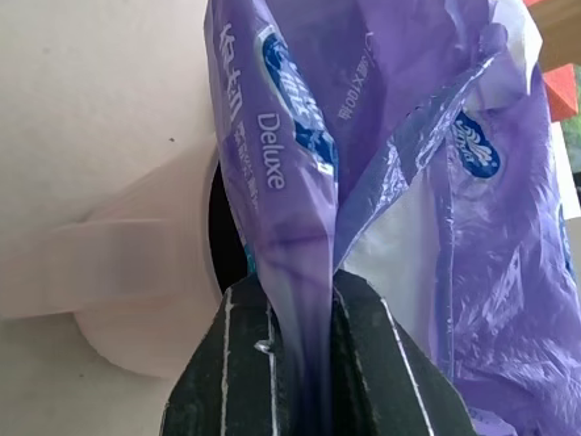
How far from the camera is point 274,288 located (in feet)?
0.24

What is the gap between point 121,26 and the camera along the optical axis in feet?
0.70

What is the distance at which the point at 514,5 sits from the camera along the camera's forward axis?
14.5 centimetres

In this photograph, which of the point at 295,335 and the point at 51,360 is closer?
the point at 295,335

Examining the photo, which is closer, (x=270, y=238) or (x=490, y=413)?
(x=270, y=238)

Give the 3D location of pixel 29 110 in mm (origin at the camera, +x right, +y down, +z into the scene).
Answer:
(-92, -38, 175)

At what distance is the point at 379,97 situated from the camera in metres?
0.12

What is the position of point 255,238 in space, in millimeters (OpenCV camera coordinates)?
(-5, 3, 78)

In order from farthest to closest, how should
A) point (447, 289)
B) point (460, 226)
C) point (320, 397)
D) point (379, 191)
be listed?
point (460, 226) → point (447, 289) → point (379, 191) → point (320, 397)

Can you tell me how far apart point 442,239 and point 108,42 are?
15.7cm

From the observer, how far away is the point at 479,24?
136 mm

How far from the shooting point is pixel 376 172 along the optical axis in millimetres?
99

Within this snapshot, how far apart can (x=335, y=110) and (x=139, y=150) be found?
0.382ft

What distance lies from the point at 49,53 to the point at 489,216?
16.2 cm

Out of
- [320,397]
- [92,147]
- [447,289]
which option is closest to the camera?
[320,397]

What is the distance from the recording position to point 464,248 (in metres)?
0.14

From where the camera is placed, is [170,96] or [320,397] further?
[170,96]

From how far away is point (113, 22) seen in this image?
21.1cm

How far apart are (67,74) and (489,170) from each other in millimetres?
152

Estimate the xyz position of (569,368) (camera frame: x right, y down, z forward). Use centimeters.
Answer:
(7.4, 4.0, 14.4)

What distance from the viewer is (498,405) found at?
13.4cm

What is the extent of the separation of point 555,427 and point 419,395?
0.310 feet

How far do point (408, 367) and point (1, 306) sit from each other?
0.14 meters
